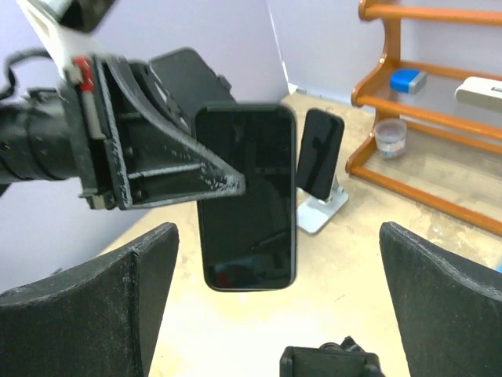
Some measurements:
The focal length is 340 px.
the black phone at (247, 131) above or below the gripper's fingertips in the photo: above
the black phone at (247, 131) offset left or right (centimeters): 2.3 to the left
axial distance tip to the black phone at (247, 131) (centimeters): 10.4
